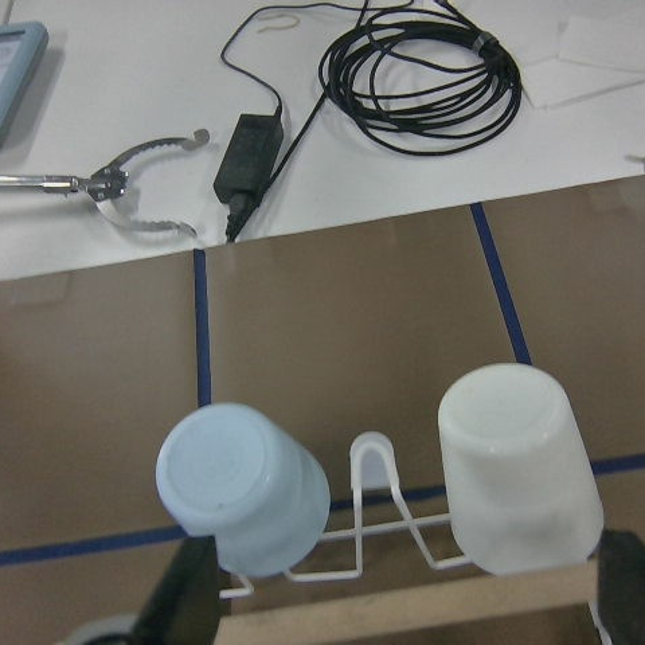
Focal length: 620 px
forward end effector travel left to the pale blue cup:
10.9 cm
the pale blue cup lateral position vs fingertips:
left 6.4 cm
